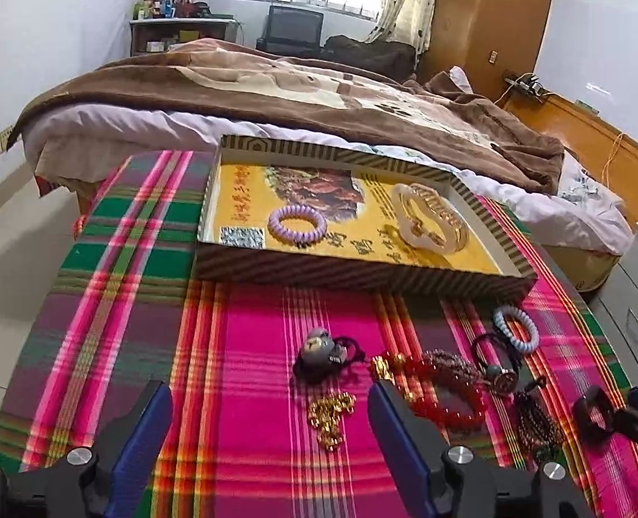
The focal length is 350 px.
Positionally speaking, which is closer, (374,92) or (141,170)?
(141,170)

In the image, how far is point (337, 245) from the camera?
0.315 m

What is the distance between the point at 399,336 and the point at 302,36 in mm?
2764

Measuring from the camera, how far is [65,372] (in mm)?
159

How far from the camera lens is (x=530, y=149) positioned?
118.4 centimetres

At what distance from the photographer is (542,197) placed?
875 mm

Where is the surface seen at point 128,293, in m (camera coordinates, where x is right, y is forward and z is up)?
(-0.134, 0.220, -0.022)

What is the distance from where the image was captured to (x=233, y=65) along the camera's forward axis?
1092 millimetres

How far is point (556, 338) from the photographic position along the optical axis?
299 mm

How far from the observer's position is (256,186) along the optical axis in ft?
1.221

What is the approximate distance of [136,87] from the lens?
26.69 inches

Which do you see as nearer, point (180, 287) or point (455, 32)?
point (180, 287)

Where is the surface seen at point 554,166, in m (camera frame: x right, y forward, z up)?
(0.934, 1.116, 0.379)

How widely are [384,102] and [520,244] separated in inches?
40.27

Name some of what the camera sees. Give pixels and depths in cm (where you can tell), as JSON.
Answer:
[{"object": "gold chain", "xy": [330, 415]}, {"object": "striped cardboard tray", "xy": [361, 277], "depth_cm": 26.6}, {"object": "grey charm", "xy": [322, 349], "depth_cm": 19.7}, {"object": "red bead bracelet", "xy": [447, 397]}, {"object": "bed", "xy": [303, 104], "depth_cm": 90.2}, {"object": "clear amber hair clip", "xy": [429, 222]}]

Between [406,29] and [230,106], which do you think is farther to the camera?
[406,29]

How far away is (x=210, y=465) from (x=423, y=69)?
296.3 centimetres

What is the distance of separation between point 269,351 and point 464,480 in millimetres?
166
